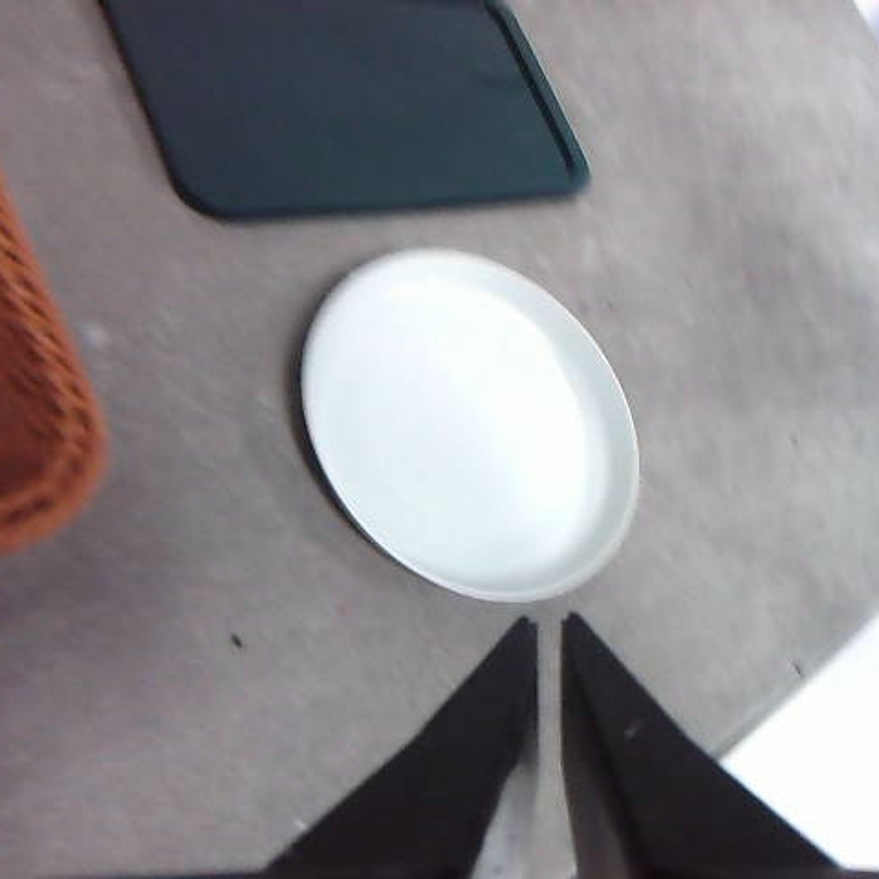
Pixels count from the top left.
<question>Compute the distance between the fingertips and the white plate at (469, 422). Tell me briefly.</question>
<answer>Around 0.303 metres, I'd say.</answer>
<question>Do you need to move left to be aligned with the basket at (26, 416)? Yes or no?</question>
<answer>Yes</answer>
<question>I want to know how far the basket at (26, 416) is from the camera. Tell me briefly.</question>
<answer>About 0.260 metres from the camera.</answer>
